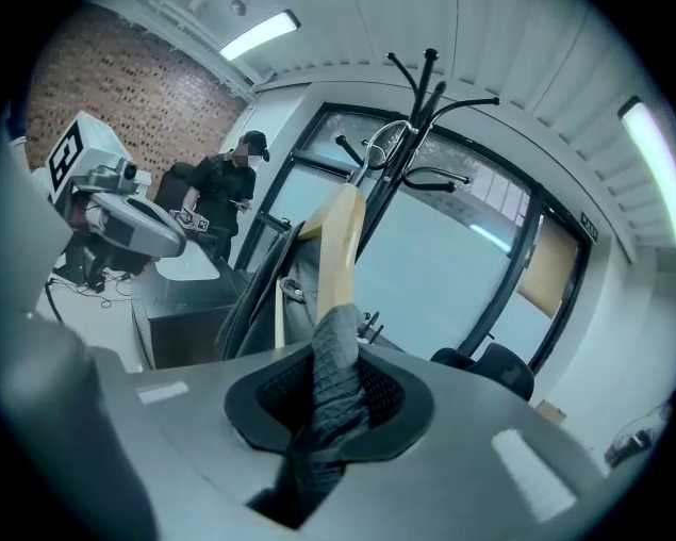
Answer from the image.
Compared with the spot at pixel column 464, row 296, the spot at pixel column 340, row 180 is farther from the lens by 32 cm.
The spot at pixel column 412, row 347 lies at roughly 128 cm from the camera.
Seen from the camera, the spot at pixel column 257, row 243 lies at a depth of 198 cm.
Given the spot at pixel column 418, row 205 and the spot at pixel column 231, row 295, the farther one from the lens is the spot at pixel column 418, row 205.
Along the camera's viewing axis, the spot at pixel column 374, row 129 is 132 cm out.
